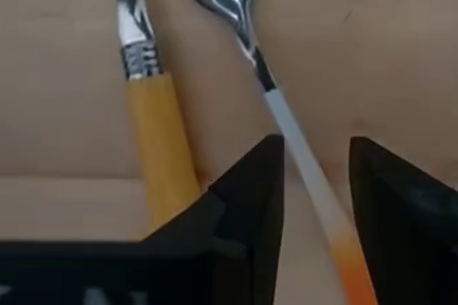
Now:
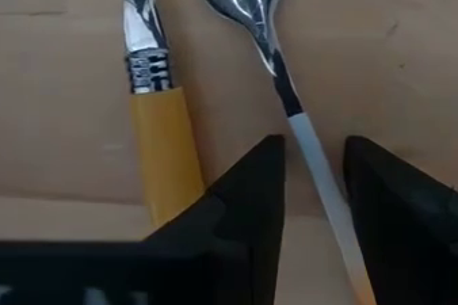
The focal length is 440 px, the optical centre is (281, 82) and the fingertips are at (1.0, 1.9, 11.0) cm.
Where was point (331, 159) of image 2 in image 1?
[303, 130]
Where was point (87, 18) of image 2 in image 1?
[85, 19]
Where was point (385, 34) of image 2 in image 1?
[342, 21]
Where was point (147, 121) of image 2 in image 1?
[140, 103]
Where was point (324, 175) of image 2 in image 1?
[300, 146]
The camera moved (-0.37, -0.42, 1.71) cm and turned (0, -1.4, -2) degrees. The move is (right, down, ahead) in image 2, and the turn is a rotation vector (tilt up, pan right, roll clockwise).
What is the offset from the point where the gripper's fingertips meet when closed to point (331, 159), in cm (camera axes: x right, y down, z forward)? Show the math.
In image 1: (303, 130)
Lens distortion: small
With the camera's turn undone = (303, 130) rotated by (0, 1.4, 2) degrees = (312, 131)
Parallax in y = 131 - 159 = -28 px
Pixels from centre = 131 - 82 = 49 px
Depth = (focal length * move down - pixels from centre * move ahead) / parallax = (440 * (-0.42) - 49 * 1.71) / (-28) = (-184.8 - 83.79) / (-28) = -268.59 / (-28) = 9.6 cm
Right of the camera = (x - centre x) * depth / focal length = (331 - 281) * 9.6 / 440 = 1.1 cm
Down from the camera = (y - centre y) * depth / focal length = (159 - 82) * 9.6 / 440 = 1.7 cm
From the fingertips = (right, down, depth) - fingertips = (1.1, 1.7, 9.6) - (1.0, 1.9, 11.0) = (0.1, -0.2, -1.4) cm
Between the fingers? yes
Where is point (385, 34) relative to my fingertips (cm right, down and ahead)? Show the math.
In image 1: (342, 21)
Lens distortion: small
With the camera's turn undone = (342, 21) rotated by (0, 1.4, 2) degrees = (355, 23)
Parallax in x = 355 - 385 = -30 px
Pixels from centre = 355 - 281 = 74 px
Depth = (focal length * move right - pixels from centre * move ahead) / parallax = (440 * (-0.37) - 74 * 1.71) / (-30) = (-162.8 - 126.54) / (-30) = -289.34 / (-30) = 9.6 cm
Right of the camera = (x - centre x) * depth / focal length = (385 - 281) * 9.6 / 440 = 2.3 cm
Down from the camera = (y - centre y) * depth / focal length = (34 - 82) * 9.6 / 440 = -1.0 cm
From the fingertips = (right, down, depth) - fingertips = (2.3, -1.0, 9.6) - (1.0, 1.9, 11.0) = (1.3, -2.9, -1.4) cm
Between the fingers? no
